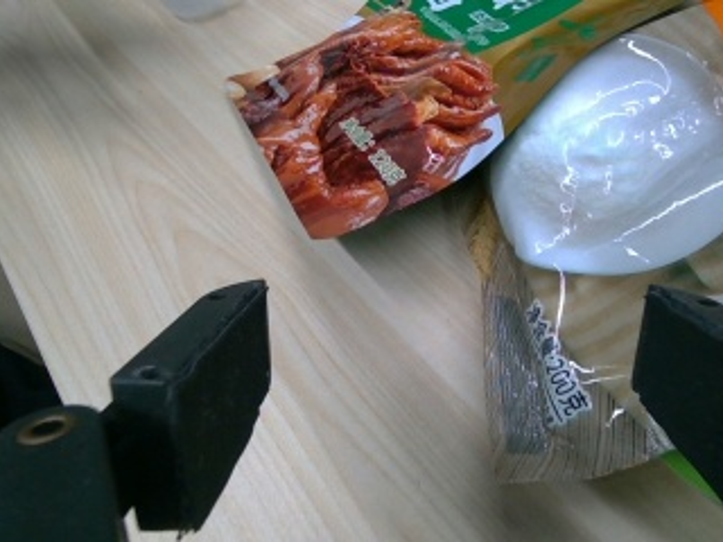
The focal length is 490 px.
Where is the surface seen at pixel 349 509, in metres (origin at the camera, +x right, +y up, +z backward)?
(-0.003, -0.070, -0.145)

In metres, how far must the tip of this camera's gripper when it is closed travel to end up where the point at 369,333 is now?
0.066

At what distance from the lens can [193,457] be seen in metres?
0.068

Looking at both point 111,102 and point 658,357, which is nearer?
point 658,357

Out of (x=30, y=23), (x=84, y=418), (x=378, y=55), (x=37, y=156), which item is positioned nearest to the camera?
(x=84, y=418)

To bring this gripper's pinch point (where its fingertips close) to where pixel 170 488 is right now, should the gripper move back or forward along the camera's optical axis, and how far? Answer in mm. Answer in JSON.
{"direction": "back", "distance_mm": 44}

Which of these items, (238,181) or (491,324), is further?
(238,181)

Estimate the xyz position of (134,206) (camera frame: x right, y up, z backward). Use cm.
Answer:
(-10.4, 3.0, -23.5)

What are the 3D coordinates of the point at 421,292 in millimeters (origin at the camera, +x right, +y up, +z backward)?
(22, -8, -177)

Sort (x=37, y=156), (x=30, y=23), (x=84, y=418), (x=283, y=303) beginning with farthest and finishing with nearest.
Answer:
1. (x=30, y=23)
2. (x=37, y=156)
3. (x=283, y=303)
4. (x=84, y=418)

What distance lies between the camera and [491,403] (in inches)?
5.88

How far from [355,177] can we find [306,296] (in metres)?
0.048

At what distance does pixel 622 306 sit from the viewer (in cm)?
12.2

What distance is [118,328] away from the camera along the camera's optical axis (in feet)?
0.656

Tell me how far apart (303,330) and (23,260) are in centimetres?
14.2

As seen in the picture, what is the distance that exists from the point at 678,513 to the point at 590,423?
0.127ft

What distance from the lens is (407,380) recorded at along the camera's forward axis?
0.529 feet

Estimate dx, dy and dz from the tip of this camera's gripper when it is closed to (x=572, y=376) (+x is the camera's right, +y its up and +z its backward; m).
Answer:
(0.036, -0.021, -0.011)

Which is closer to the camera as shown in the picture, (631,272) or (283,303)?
(631,272)

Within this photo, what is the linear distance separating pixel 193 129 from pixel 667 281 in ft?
0.736

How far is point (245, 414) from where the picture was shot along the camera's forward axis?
0.283 ft

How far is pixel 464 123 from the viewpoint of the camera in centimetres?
17.4

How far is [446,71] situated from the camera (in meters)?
0.197

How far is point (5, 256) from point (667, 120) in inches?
10.72

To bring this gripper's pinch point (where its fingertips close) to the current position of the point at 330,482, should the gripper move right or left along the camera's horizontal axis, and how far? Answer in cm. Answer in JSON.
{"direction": "left", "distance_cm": 2.8}

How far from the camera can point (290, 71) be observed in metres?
0.246

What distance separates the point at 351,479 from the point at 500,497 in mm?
44
